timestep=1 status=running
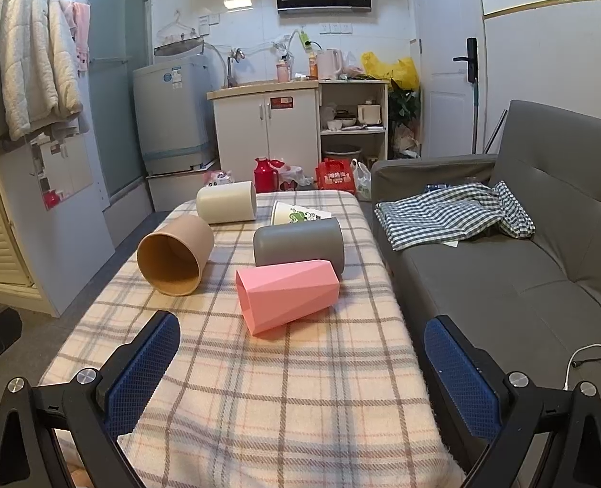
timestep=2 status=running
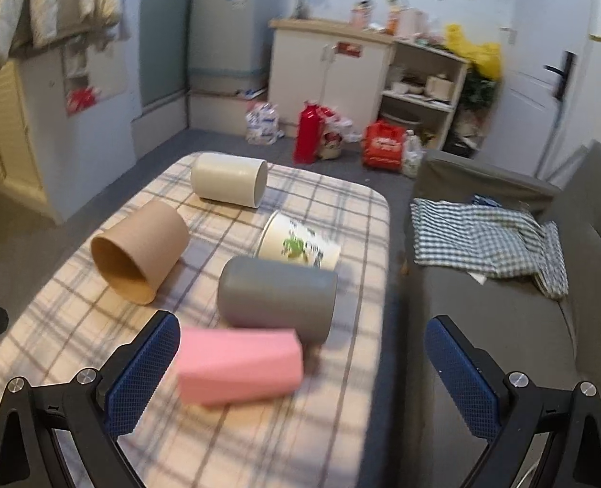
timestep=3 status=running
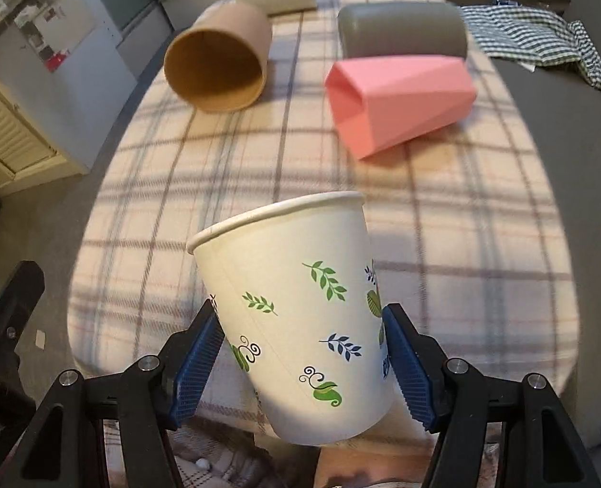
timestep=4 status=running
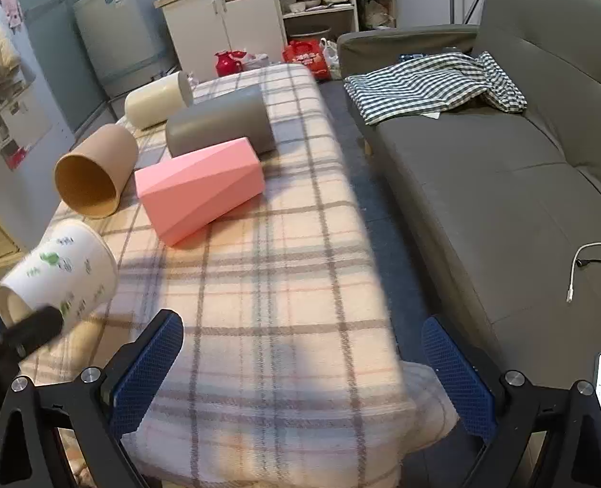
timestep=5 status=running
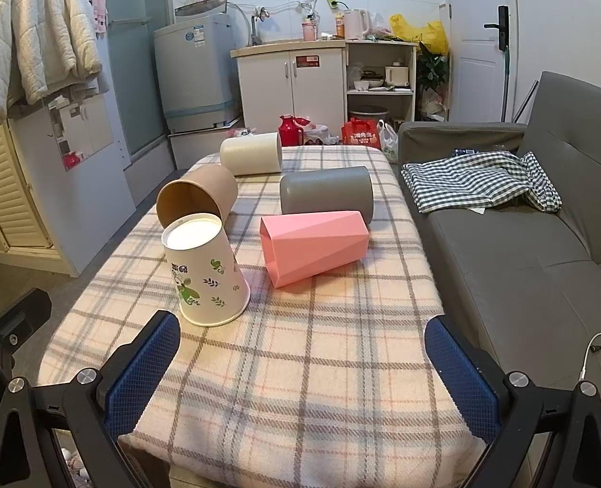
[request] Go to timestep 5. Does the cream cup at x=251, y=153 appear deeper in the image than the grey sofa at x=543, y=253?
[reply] No.
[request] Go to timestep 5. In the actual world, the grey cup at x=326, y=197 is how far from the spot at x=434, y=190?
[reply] Approximately 0.616 meters.
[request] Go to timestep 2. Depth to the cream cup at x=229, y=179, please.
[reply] Depth: 0.389 meters.
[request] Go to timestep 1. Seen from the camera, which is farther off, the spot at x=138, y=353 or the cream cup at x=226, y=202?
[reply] The cream cup at x=226, y=202 sits farther back.
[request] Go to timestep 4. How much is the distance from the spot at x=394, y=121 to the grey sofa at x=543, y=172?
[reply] About 0.390 meters, straight-line.
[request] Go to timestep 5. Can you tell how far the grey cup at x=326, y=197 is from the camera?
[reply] 0.317 meters from the camera.
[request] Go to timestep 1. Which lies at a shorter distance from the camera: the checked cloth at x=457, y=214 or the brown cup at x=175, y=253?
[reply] the brown cup
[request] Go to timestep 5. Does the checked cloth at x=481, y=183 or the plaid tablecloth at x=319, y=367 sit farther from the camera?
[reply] The more distant is the checked cloth.
